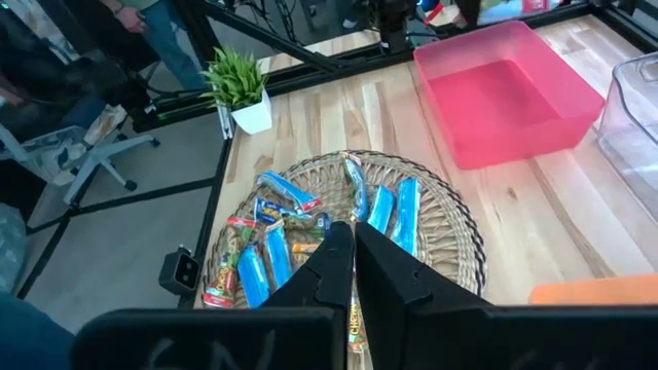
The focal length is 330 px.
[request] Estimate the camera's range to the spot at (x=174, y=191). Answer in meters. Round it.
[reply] approximately 1.89 m
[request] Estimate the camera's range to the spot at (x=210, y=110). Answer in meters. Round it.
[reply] approximately 0.76 m
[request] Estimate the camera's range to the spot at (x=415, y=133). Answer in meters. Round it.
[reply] approximately 0.55 m
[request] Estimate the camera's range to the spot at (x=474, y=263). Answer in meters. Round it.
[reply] approximately 0.39 m
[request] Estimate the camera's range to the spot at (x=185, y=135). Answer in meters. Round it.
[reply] approximately 2.25 m
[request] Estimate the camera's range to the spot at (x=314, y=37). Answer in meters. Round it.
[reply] approximately 2.45 m
